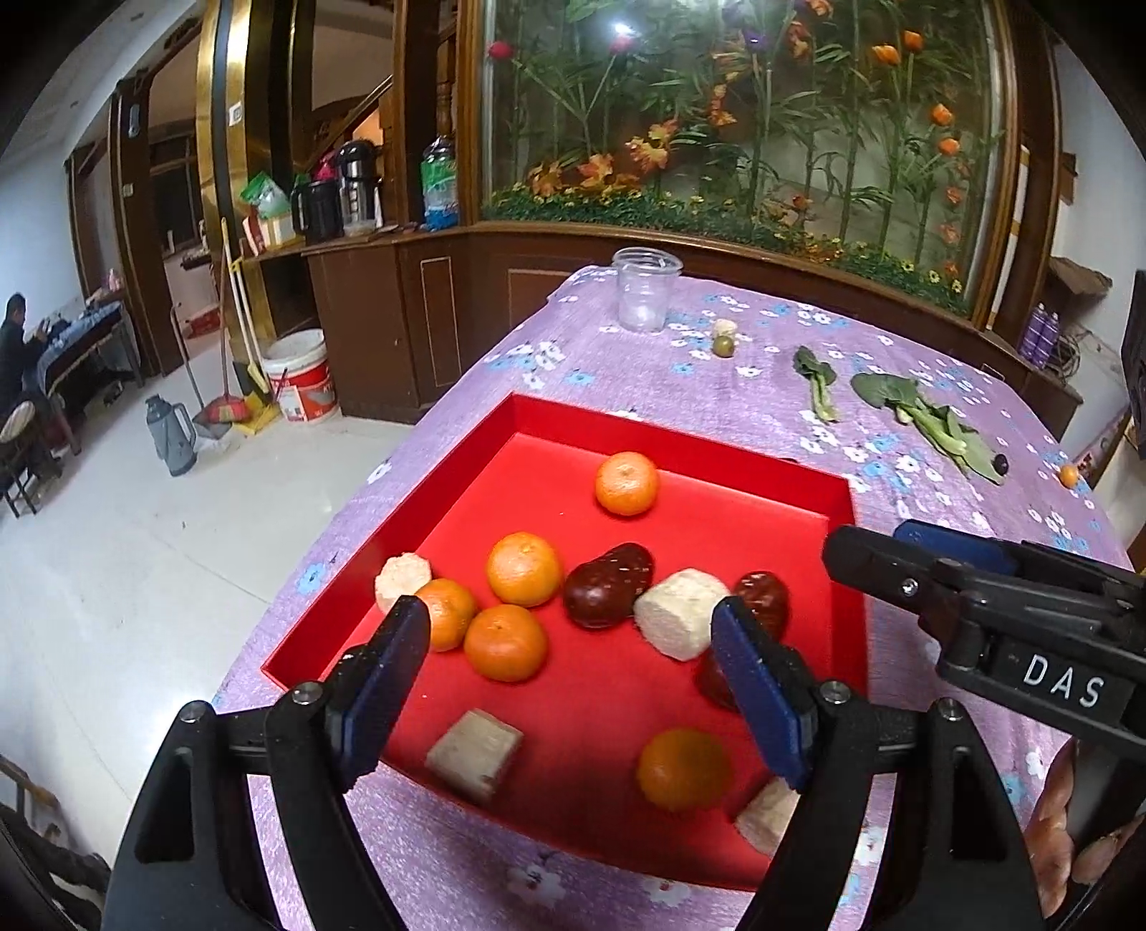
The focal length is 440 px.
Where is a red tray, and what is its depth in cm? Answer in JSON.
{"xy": [730, 512], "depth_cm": 26.3}
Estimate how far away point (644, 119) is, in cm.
96.8
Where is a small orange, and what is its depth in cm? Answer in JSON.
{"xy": [507, 644], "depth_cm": 16.7}
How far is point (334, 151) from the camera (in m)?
1.20
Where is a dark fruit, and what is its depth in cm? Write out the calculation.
Position in the image: (602, 589)
Endpoints: (565, 610), (653, 566)
Size in the image = √((653 − 565)² + (610 − 566)²) = 98 px
True size ≈ 4.6 cm
Distance from the camera = focal length × true size ÷ size in the image = 440 × 4.6 ÷ 98 = 20.7 cm
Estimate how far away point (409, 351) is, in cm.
143.1
